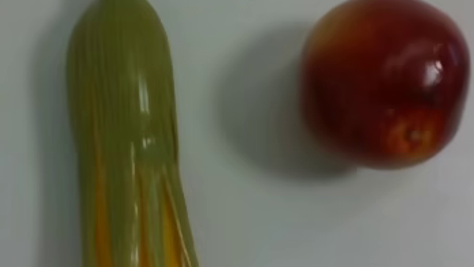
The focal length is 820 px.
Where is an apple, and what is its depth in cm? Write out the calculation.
Pixel: (387, 56)
Edges: (302, 66), (466, 93)
Span in the image = √((466 - 302)² + (93 - 66)²) = 166 px
Real span ≈ 6.9 cm
Distance = focal length · real span / span in the image = 820 · 6.9 / 166 = 34.1 cm
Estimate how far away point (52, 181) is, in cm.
39.3
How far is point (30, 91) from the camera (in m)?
0.39
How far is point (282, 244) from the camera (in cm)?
41.3
